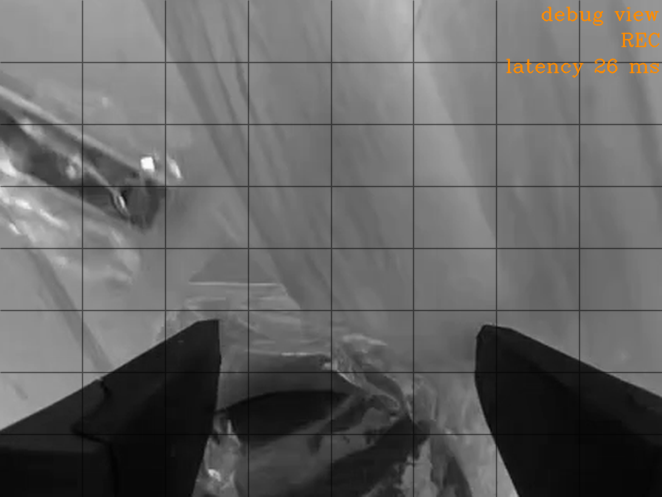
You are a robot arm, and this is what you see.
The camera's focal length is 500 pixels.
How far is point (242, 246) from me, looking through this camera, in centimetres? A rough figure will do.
About 10 cm.
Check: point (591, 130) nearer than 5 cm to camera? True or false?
False.
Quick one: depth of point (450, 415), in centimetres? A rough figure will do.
About 11 cm.
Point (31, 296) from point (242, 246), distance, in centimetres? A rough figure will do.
About 5 cm.
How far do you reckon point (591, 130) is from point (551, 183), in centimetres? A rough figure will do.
About 1 cm.
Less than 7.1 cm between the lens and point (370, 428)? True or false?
False.
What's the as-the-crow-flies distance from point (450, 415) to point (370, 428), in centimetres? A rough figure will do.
About 2 cm.
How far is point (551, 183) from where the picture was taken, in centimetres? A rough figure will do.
About 10 cm.
